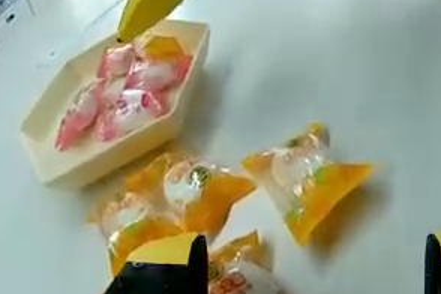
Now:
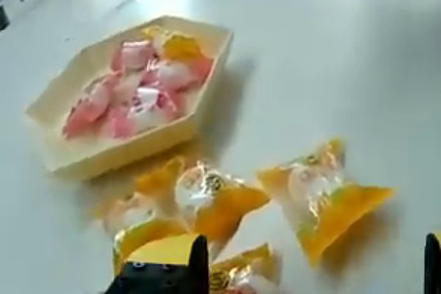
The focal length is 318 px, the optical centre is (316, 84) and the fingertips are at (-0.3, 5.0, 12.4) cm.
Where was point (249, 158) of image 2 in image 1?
[233, 147]
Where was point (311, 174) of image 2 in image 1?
[293, 157]
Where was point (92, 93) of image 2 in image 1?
[79, 103]
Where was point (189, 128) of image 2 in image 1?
[174, 124]
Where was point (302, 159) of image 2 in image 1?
[284, 143]
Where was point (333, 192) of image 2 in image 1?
[315, 173]
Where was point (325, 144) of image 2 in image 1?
[307, 127]
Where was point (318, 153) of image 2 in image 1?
[300, 136]
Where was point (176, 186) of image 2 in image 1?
[164, 182]
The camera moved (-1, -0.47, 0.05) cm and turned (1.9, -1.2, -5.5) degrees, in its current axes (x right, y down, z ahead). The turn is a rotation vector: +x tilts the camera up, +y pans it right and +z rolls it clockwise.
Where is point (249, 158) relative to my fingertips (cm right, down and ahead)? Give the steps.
Same point in image 1: (233, 147)
Lens distortion: small
With the camera's turn undone = (233, 147) rotated by (-1.9, 1.2, 5.5) degrees = (233, 150)
Disparity in x = 233 - 249 = -16 px
Pixels from centre = 233 - 316 = -83 px
Depth = (focal length * move right - pixels from centre * move ahead) / disparity = (318 * (-1) - (-83) * 0.05) / (-16) = (-318 - (-4.15)) / (-16) = -313.85 / (-16) = 19.6 cm
Right of the camera: about -4.2 cm
Down from the camera: about 4.7 cm
From the fingertips = (right, down, depth) - fingertips = (-4.2, 4.7, 19.6) - (-0.3, 5.0, 12.4) = (-3.9, -0.3, 7.2) cm
Between the fingers? no
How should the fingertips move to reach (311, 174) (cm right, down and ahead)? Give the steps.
Same point in image 1: (293, 157)
Lens distortion: small
With the camera's turn undone = (293, 157) rotated by (-1.9, 1.2, 5.5) degrees = (292, 166)
Disparity in x = 292 - 311 = -19 px
Pixels from centre = 292 - 316 = -24 px
Depth = (focal length * move right - pixels from centre * move ahead) / disparity = (318 * (-1) - (-24) * 0.05) / (-19) = (-318 - (-1.2)) / (-19) = -316.8 / (-19) = 16.7 cm
Right of the camera: about -0.3 cm
Down from the camera: about 4.9 cm
From the fingertips = (right, down, depth) - fingertips = (-0.3, 4.9, 16.7) - (-0.3, 5.0, 12.4) = (0.0, -0.1, 4.3) cm
Between the fingers? no
